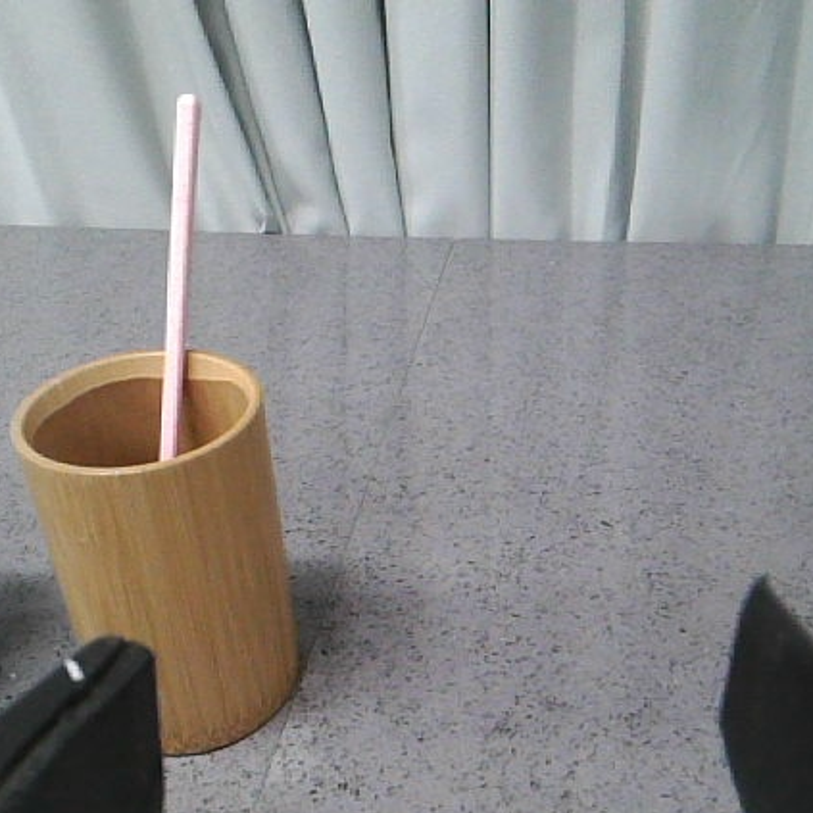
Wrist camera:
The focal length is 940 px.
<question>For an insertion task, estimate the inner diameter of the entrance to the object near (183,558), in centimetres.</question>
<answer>8 centimeters</answer>
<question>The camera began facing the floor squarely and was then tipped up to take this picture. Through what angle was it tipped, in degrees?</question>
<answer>58 deg</answer>
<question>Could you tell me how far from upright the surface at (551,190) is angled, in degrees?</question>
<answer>2 deg</answer>
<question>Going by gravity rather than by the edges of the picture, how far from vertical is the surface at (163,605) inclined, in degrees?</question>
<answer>1 deg</answer>
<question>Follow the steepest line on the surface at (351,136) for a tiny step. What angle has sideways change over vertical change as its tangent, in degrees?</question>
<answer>0 deg</answer>
